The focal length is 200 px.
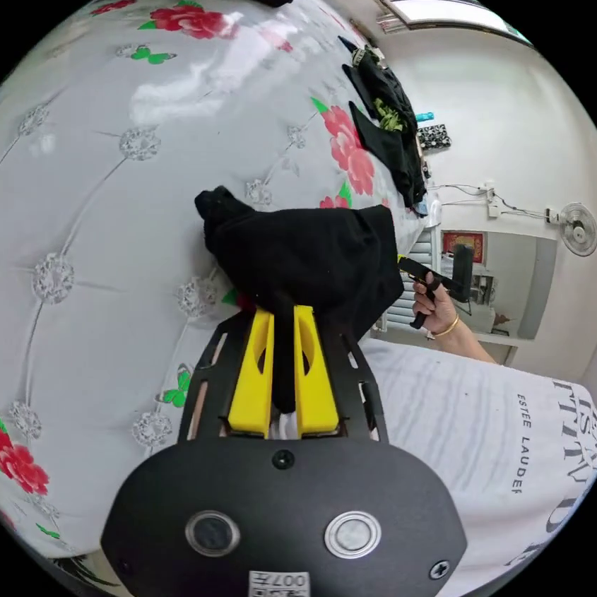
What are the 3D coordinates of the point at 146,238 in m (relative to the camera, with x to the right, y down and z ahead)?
(-0.076, -0.031, 0.080)

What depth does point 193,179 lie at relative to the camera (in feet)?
0.312

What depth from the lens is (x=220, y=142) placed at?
0.341ft

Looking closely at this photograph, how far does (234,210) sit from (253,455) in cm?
10.5

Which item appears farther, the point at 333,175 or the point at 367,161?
the point at 367,161

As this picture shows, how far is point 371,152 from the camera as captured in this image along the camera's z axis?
32.8 cm

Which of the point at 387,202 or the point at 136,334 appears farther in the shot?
the point at 387,202

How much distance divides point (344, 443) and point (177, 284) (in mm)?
104

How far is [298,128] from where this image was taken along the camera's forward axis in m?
0.162

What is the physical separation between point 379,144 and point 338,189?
0.318 metres

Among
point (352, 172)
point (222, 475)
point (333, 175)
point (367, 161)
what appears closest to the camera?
point (222, 475)

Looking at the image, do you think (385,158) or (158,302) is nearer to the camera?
(158,302)

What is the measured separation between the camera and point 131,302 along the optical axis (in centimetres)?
7.6

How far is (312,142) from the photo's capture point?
18.0 centimetres

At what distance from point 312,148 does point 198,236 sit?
164mm

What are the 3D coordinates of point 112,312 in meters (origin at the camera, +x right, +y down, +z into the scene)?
(-0.087, 0.006, 0.068)

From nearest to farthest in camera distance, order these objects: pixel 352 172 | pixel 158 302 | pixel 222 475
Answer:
pixel 222 475, pixel 158 302, pixel 352 172

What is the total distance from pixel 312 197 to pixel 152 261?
0.155 metres

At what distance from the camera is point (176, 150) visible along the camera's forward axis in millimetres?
84

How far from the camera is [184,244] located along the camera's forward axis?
96mm

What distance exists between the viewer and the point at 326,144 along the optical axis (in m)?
0.201

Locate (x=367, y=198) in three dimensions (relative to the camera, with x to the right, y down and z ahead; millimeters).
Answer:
(113, -162, 293)

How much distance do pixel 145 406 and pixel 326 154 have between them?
283 millimetres
